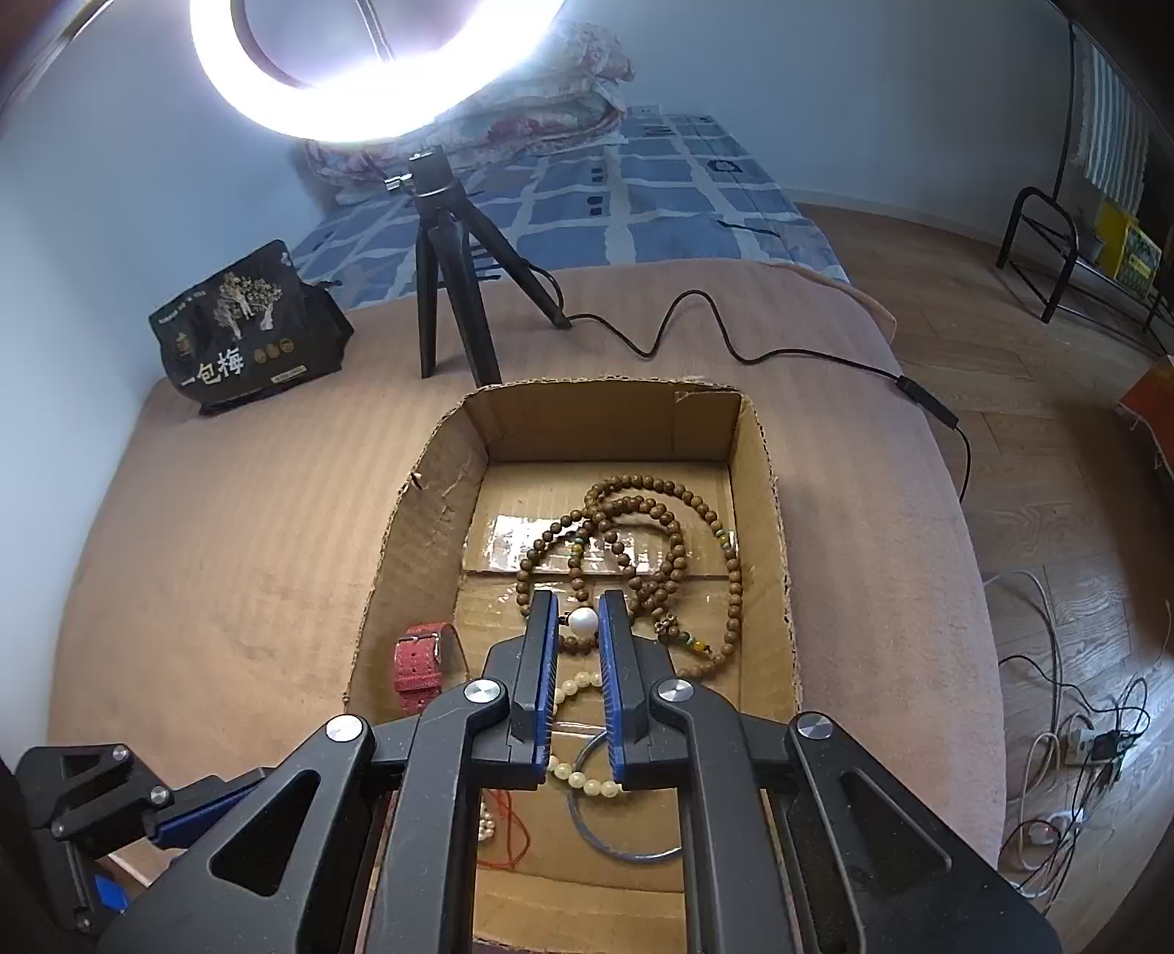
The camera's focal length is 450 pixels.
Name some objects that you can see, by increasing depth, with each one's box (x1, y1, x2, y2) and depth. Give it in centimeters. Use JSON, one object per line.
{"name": "red wristwatch strap", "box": [393, 623, 451, 715], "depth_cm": 16.2}
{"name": "pearl bracelet", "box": [547, 670, 624, 798], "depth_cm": 17.3}
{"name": "brown wooden bead necklace", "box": [516, 475, 743, 679], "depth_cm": 21.6}
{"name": "black tripod", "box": [387, 148, 571, 387], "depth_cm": 22.9}
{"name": "cardboard box", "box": [347, 379, 799, 954], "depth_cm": 28.6}
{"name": "black snack bag", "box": [150, 241, 353, 414], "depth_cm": 34.5}

